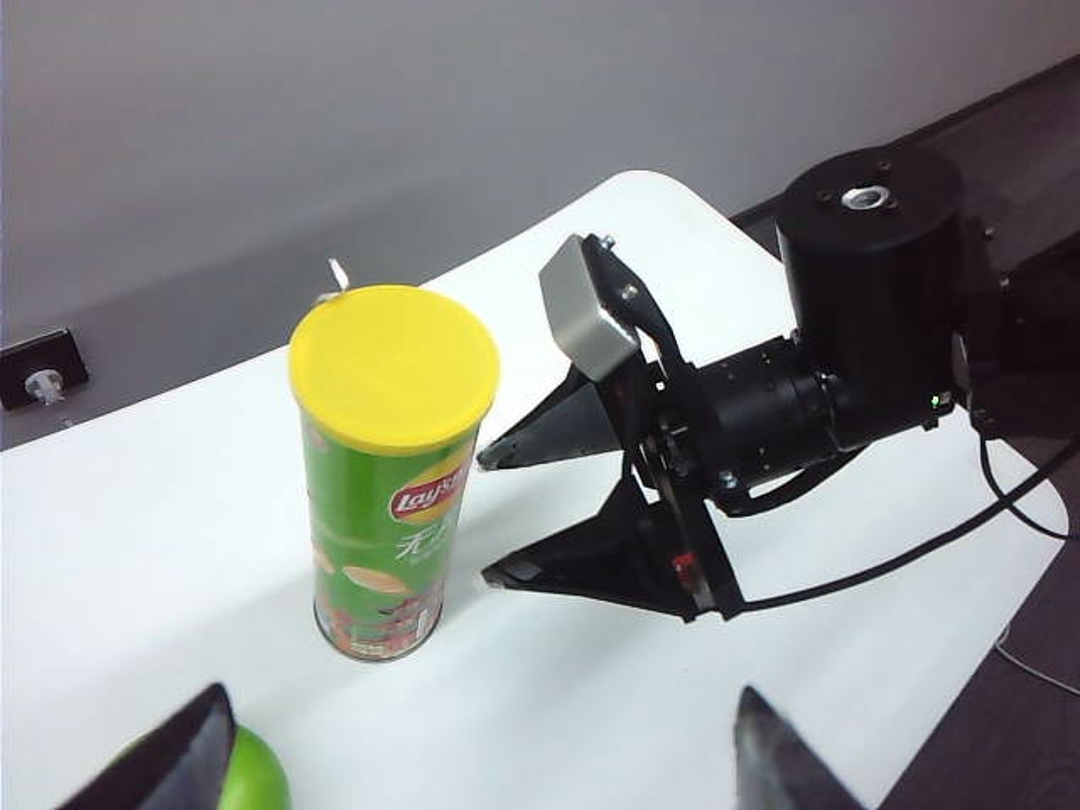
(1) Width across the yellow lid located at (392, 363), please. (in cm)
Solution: I'd say 6.7 cm.
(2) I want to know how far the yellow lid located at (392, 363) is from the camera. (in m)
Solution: It's roughly 0.255 m from the lens.
